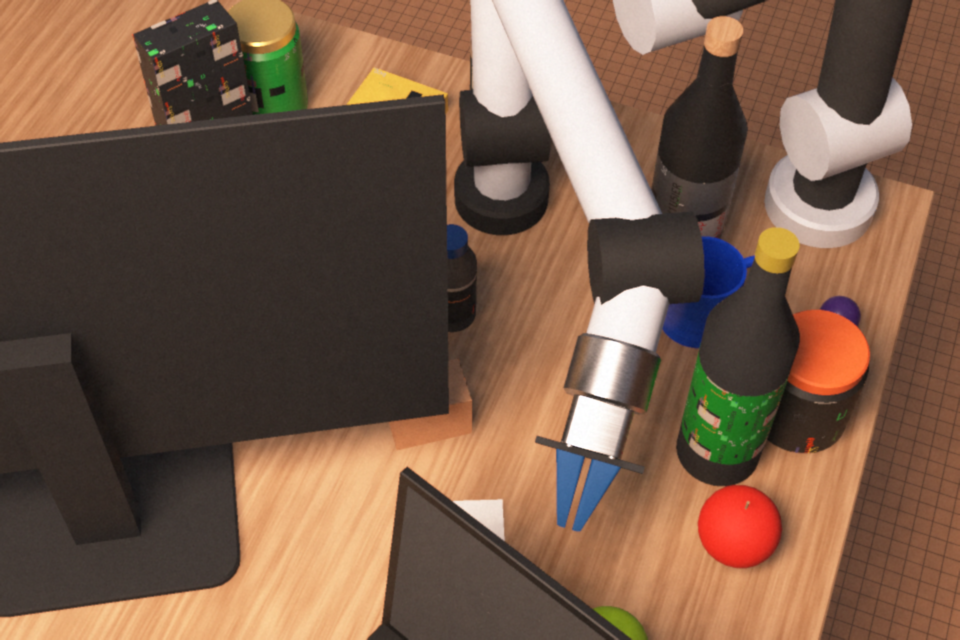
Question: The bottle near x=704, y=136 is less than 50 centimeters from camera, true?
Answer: no

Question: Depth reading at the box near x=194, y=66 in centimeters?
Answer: 133 centimeters

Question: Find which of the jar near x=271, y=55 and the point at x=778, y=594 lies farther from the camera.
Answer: the jar near x=271, y=55

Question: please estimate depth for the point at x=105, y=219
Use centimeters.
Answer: 92 centimeters

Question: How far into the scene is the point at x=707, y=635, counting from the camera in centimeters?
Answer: 118 centimeters

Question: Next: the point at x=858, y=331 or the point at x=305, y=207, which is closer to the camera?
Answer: the point at x=305, y=207

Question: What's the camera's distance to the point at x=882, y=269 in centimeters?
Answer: 140 centimeters

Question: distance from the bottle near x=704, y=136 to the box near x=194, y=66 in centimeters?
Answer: 48 centimeters

